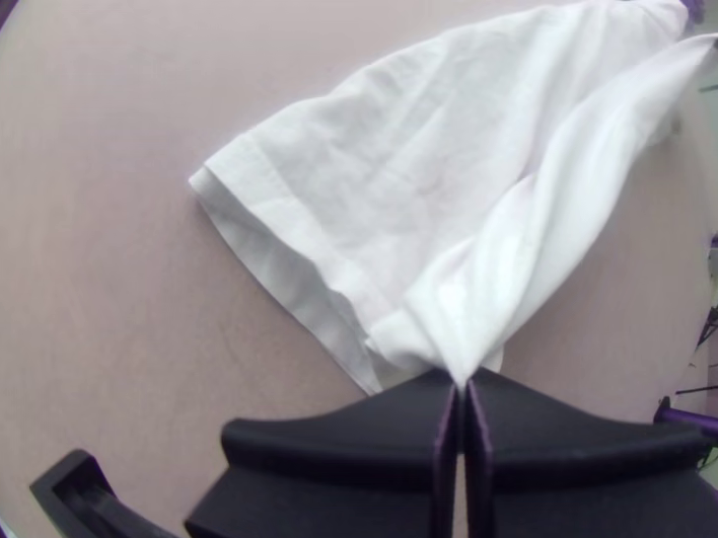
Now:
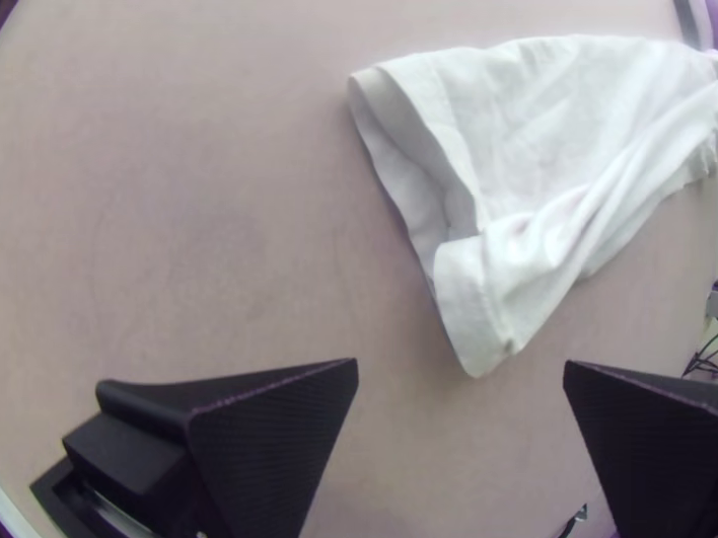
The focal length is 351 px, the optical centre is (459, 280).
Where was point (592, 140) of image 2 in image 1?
[489, 141]
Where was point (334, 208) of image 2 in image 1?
[213, 304]
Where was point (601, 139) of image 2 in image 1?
[502, 136]
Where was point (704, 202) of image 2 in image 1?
[677, 160]
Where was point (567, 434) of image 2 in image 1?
hidden
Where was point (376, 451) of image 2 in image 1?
hidden
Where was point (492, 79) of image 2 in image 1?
[326, 126]
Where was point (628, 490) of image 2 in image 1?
on the gripper
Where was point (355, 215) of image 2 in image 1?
[233, 305]
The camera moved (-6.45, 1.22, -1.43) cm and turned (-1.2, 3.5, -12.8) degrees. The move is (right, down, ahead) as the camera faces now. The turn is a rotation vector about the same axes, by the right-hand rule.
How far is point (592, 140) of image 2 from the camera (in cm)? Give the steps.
Match in image 1: (489, 141)
Lens distortion: too large to triangulate
Depth by eye ≈ 20.7 cm
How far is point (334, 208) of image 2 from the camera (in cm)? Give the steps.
Match in image 1: (213, 304)
Lens distortion: too large to triangulate
Depth by eye ≈ 13.4 cm
